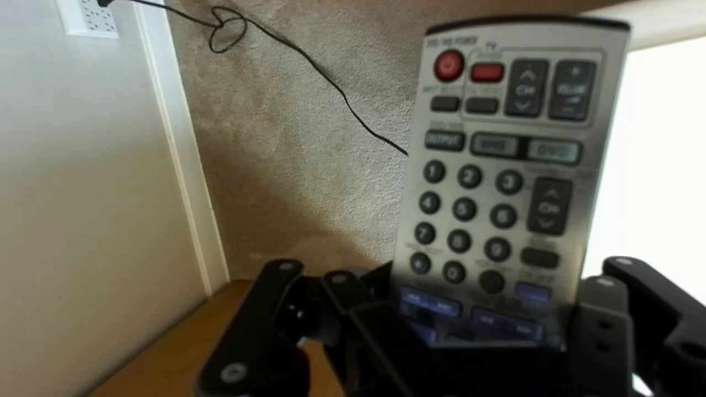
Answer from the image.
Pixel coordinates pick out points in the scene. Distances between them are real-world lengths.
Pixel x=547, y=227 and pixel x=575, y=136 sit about 2.3cm from each other.
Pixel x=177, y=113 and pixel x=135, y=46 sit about 18.7cm from each other.
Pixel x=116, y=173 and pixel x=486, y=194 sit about 103.6cm from each other.
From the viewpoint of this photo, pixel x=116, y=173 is 95.2cm away.
